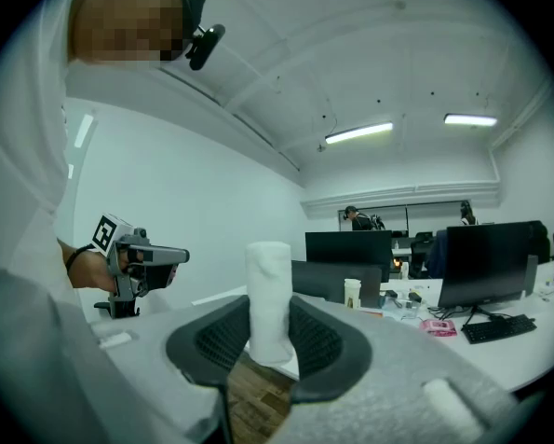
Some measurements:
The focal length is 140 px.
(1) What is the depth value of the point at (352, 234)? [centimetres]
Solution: 93.7
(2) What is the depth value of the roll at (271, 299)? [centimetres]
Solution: 8.8
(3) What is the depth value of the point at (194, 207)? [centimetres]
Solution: 153.1
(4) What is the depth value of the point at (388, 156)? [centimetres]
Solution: 285.7
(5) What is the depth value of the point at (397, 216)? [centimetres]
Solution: 309.1
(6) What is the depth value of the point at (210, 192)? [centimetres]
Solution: 173.5
